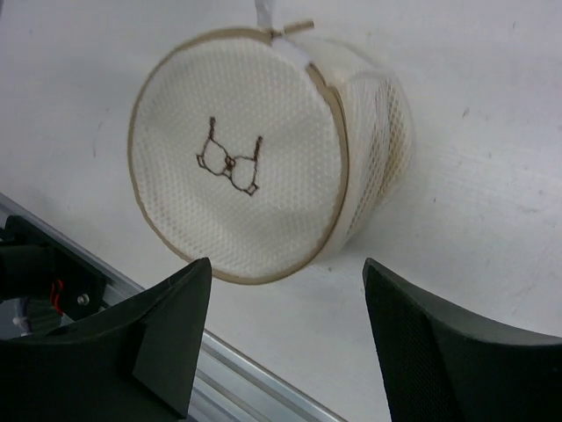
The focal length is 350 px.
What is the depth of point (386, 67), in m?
0.276
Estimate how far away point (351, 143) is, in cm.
20.2
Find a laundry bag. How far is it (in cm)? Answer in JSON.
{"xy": [272, 136], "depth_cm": 20.7}
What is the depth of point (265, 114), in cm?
20.6
